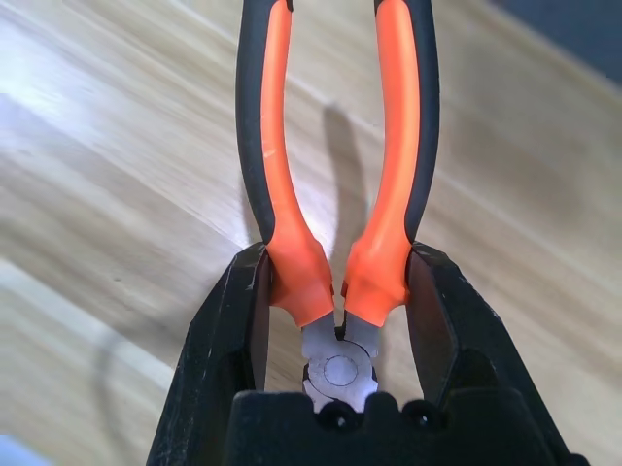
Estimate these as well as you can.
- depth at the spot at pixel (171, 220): 0.160 meters
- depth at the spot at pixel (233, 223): 0.163 meters
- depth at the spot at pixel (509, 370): 0.073 meters
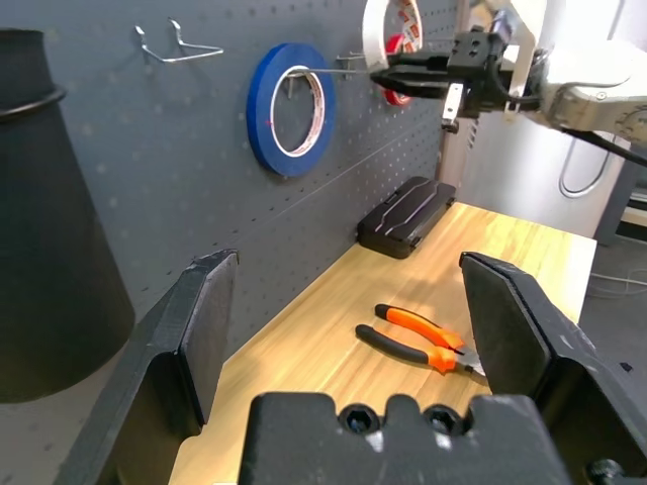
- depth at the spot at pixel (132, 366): 0.075 meters
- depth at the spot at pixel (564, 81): 0.299 meters
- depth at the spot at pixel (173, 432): 0.086 meters
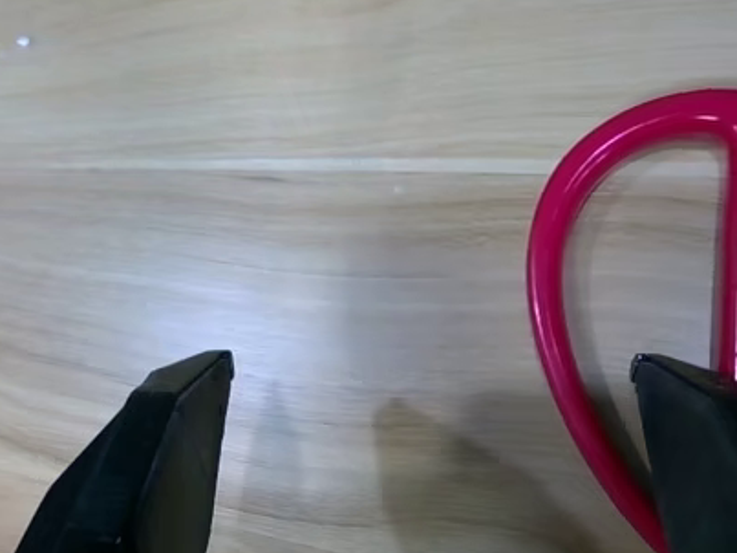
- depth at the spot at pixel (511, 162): 0.140 meters
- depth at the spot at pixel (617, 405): 0.120 meters
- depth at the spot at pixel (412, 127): 0.151 meters
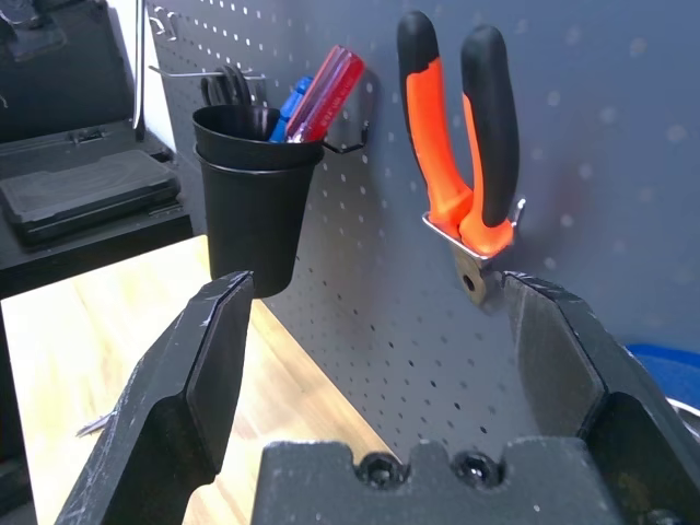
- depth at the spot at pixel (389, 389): 0.371 meters
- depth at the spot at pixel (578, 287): 0.200 meters
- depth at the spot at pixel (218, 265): 0.296 meters
